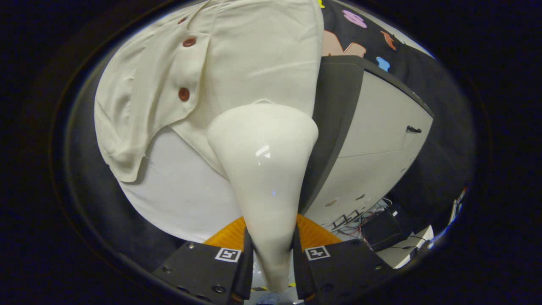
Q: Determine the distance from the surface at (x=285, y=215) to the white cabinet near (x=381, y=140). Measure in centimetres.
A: 20.9 cm.
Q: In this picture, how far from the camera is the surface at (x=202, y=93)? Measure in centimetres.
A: 10.1 cm.
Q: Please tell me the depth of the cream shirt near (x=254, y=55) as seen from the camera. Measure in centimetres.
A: 9.3 cm.
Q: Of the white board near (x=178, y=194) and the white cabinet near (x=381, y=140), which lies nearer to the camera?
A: The white board.
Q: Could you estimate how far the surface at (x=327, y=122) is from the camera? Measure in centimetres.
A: 16.1 cm.
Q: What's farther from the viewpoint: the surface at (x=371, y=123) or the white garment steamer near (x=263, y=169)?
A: The surface at (x=371, y=123).
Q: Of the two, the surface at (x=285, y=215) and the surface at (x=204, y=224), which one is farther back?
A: The surface at (x=204, y=224).
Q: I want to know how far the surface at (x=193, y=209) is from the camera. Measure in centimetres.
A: 17.4 cm.
